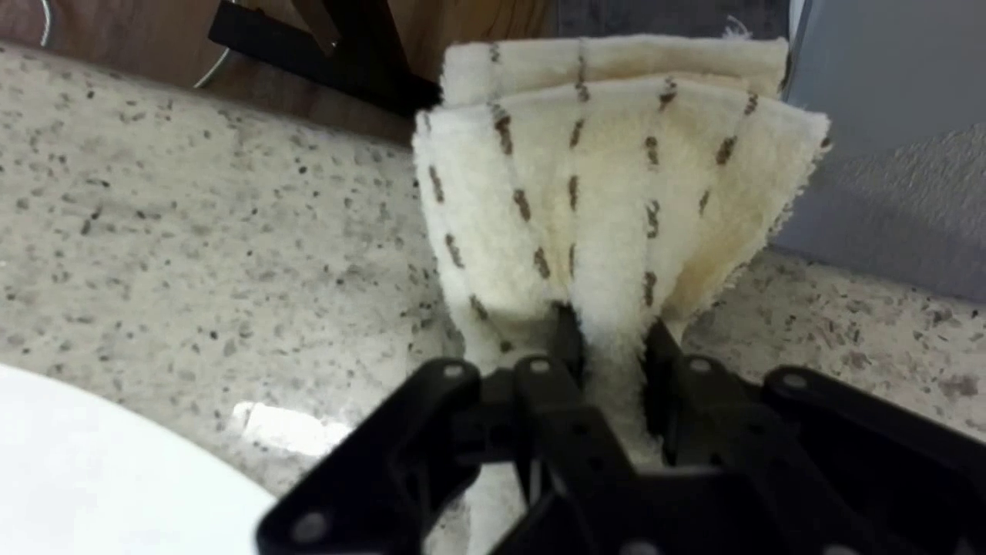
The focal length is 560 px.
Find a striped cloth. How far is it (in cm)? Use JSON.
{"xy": [616, 170], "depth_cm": 14.1}
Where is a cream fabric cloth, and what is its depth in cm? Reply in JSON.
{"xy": [612, 200], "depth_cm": 14.2}
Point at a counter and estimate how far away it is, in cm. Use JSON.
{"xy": [193, 254], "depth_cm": 17.6}
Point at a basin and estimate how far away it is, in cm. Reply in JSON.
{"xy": [92, 478], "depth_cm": 17.7}
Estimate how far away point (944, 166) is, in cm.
42.8
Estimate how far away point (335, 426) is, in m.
0.179
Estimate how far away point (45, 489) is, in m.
0.177
